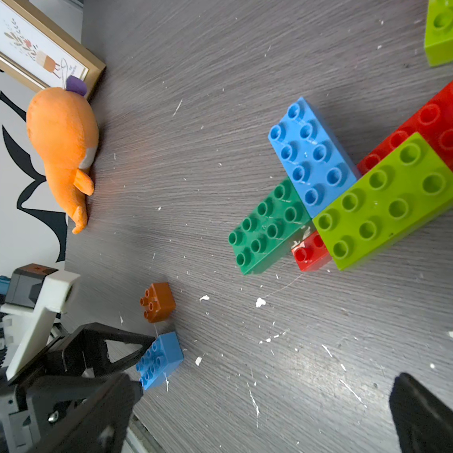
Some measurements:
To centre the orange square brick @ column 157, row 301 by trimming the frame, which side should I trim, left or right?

right

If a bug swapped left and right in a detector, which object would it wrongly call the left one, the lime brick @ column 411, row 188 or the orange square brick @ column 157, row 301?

the lime brick

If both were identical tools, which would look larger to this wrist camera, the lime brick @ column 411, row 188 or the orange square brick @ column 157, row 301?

the lime brick

